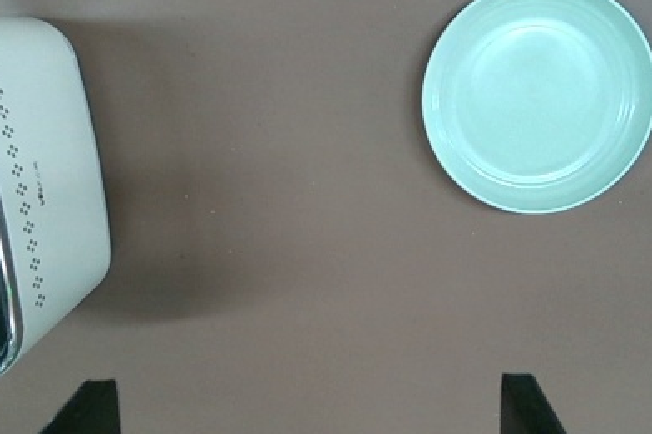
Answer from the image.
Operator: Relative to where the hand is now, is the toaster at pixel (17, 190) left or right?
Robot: Left.
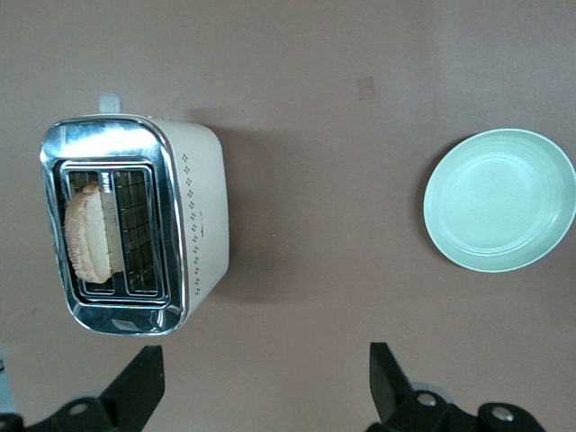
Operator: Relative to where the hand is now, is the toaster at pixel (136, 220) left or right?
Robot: Left.
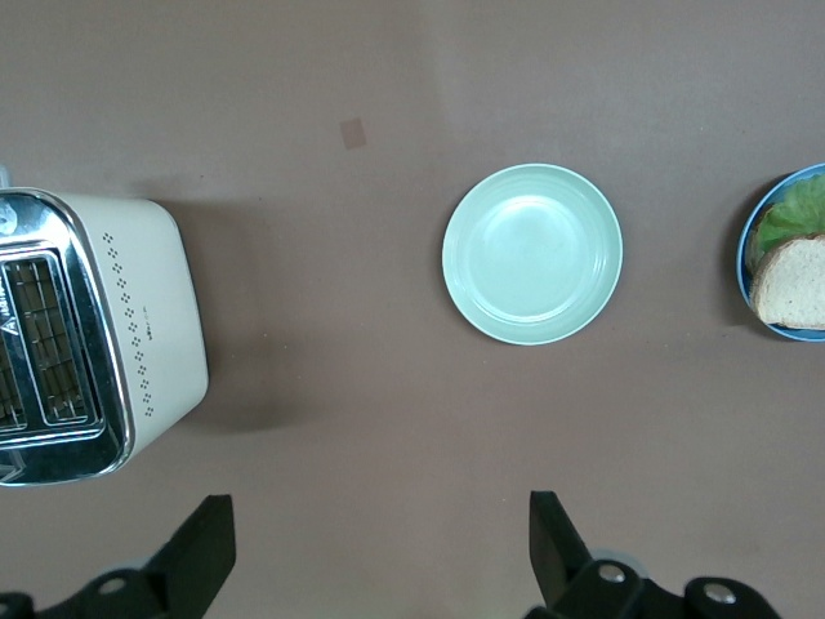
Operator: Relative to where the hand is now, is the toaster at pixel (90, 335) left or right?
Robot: Left.
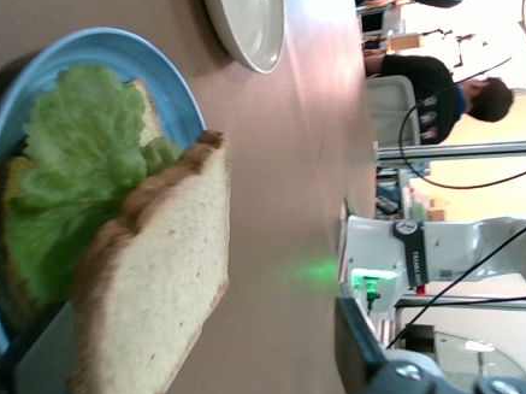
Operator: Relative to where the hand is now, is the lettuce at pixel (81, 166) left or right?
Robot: Left.
